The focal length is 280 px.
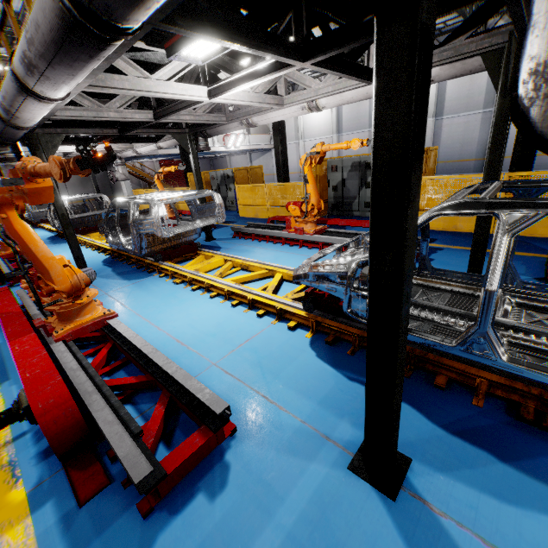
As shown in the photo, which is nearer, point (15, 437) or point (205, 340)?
point (15, 437)

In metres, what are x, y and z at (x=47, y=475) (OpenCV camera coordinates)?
(-1.95, 1.74, 2.39)

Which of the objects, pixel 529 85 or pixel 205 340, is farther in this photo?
pixel 205 340

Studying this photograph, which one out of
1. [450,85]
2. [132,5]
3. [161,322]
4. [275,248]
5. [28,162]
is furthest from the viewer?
[450,85]

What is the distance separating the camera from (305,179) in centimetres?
695

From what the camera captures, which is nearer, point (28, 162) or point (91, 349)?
point (28, 162)

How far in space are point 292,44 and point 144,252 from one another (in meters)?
5.58

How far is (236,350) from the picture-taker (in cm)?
374

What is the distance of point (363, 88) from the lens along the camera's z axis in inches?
197

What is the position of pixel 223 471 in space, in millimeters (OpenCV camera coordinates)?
(-411, 1622, 2271)

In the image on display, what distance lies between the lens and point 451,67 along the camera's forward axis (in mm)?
4143

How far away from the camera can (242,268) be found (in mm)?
6700

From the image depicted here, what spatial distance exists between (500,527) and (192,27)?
4338mm

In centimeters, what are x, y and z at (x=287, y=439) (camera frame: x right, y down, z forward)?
(12, 148, 247)

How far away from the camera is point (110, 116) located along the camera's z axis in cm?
542

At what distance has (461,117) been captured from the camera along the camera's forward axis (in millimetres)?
19290

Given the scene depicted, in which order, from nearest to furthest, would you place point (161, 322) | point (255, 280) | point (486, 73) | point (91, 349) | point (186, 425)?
point (186, 425) → point (91, 349) → point (161, 322) → point (255, 280) → point (486, 73)

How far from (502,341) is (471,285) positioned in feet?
3.69

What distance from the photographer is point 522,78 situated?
663mm

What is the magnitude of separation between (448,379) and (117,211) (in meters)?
7.91

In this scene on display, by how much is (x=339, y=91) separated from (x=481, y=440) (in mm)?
5601

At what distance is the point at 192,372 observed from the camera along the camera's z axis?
343 centimetres

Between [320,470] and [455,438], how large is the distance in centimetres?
117
